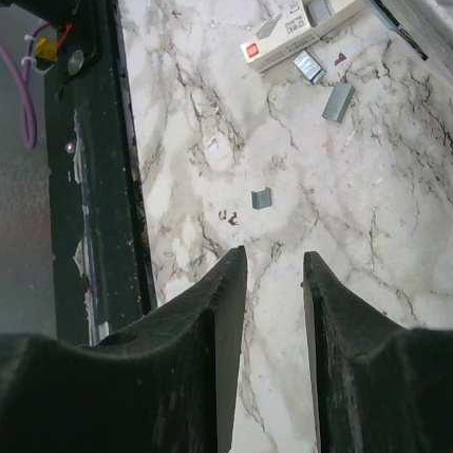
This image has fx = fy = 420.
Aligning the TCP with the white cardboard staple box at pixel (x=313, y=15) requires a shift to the right.
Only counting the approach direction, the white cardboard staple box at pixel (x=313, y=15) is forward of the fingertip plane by 0.209 meters.
